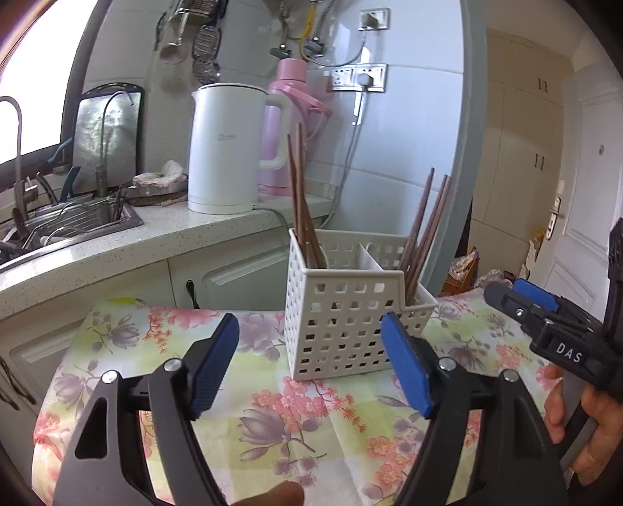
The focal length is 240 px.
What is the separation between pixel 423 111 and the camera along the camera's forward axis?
0.442 m

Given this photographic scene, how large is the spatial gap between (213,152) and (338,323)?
359 mm

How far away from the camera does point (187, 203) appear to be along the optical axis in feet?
1.552

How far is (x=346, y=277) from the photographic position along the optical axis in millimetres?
181

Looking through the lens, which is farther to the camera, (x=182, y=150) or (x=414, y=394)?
(x=182, y=150)

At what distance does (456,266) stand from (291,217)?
1631 mm

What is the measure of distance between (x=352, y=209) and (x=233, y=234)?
1.126 ft

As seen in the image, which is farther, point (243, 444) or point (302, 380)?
point (302, 380)

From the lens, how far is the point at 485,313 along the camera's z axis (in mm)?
400

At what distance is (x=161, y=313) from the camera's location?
0.974ft

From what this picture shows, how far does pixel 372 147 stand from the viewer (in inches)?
21.83

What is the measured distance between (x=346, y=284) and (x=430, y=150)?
1.512 ft

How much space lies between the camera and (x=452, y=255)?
0.686 metres

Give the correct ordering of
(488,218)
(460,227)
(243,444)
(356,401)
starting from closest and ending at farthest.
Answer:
1. (243,444)
2. (356,401)
3. (460,227)
4. (488,218)

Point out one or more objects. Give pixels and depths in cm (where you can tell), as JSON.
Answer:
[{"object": "white perforated utensil basket", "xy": [343, 335], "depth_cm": 21.8}, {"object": "pink thermos", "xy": [290, 129]}, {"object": "white kettle", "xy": [230, 152], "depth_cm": 38.7}, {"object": "sink", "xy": [66, 226]}]

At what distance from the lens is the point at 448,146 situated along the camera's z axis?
43.5 centimetres

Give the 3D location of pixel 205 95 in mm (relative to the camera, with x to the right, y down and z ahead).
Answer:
(-192, -294, 338)

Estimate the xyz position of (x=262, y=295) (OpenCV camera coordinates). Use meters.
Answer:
(-0.123, 0.099, 0.601)
